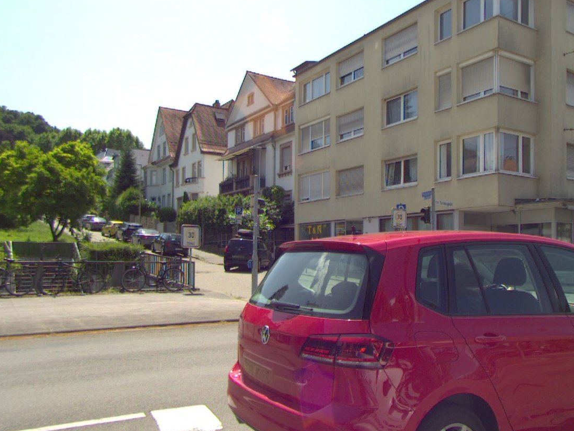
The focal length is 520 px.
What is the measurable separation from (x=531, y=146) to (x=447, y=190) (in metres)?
3.80

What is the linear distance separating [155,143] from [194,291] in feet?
186

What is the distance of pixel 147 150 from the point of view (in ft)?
231

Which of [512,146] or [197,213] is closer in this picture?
[512,146]

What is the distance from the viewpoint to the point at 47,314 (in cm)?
994

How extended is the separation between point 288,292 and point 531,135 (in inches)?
848

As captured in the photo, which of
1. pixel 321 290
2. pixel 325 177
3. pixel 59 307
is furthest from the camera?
pixel 325 177

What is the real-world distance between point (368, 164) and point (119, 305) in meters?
17.7

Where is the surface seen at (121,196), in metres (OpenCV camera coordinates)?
(-18.85, -2.01, 60.23)

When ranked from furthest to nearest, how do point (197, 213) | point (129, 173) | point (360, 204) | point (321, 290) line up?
point (129, 173), point (197, 213), point (360, 204), point (321, 290)

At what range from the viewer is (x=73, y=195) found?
30.7m

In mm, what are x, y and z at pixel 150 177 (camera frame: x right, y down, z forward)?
(-17625, -4632, 68227)

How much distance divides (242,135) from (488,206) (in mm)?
27456

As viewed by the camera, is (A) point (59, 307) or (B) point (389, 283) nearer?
(B) point (389, 283)

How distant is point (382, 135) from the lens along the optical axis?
25.7 meters

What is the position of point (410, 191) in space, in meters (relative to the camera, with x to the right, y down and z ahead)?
(5.72, -1.05, 23.82)

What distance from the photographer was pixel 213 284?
3382 millimetres

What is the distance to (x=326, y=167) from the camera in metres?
30.2

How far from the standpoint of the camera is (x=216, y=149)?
54.3 metres

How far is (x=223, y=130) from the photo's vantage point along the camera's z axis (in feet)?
188

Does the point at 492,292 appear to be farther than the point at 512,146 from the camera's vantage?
No

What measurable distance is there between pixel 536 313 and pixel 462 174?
19.0 meters

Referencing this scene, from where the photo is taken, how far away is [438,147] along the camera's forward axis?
894 inches
